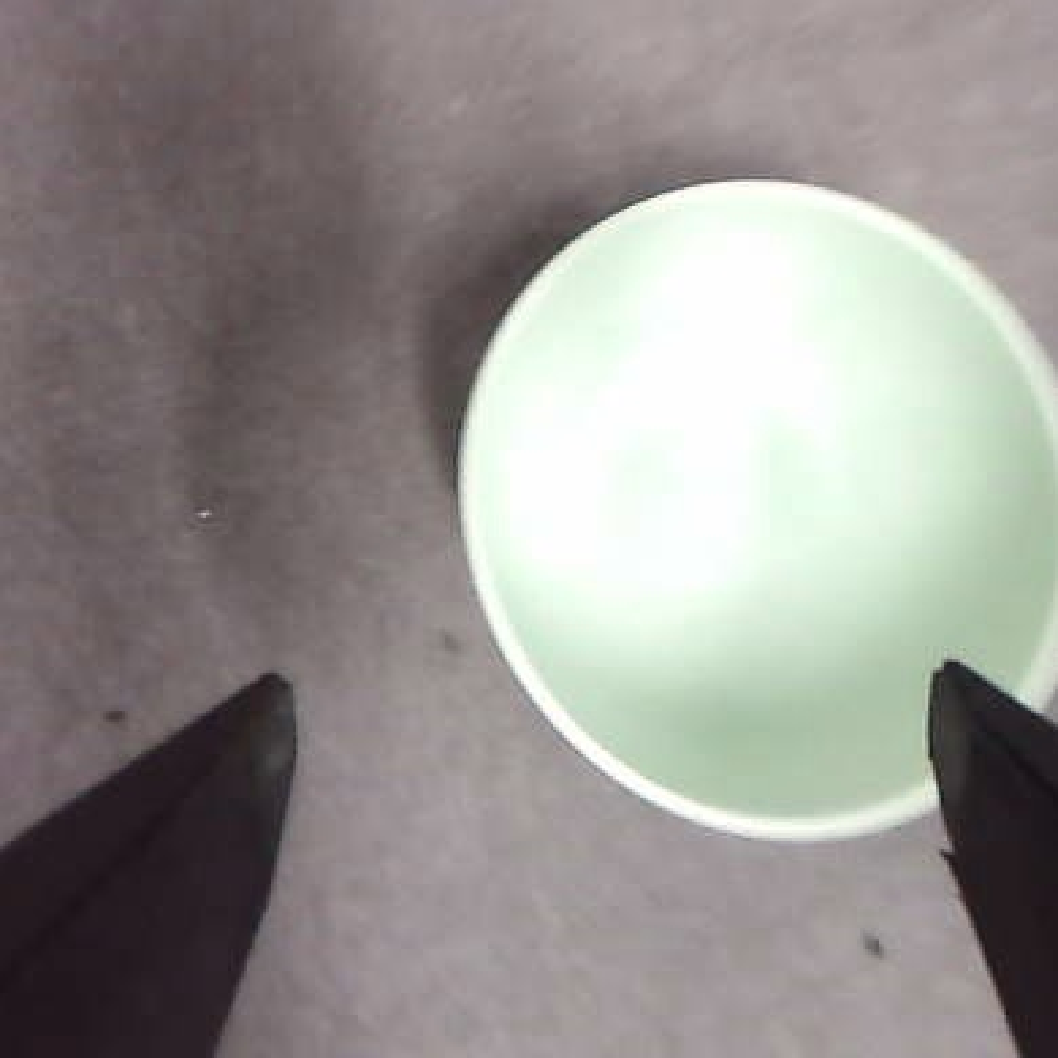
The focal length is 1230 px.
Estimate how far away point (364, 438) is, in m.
0.30
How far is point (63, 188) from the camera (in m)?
0.29
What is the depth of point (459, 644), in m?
0.29
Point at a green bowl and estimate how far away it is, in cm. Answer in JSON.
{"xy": [774, 459], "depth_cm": 30.8}
